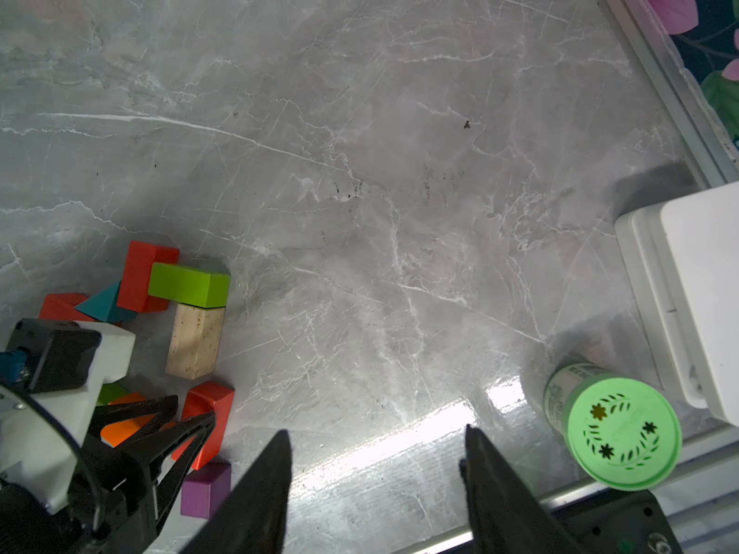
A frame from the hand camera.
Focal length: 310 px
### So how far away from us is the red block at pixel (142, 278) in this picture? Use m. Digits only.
0.287

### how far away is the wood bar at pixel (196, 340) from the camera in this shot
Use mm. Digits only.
279

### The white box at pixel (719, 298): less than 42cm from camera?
Yes.

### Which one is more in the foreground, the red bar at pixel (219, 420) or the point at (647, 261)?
point at (647, 261)

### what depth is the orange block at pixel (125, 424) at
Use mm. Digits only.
254

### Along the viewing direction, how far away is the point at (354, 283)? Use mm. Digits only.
289

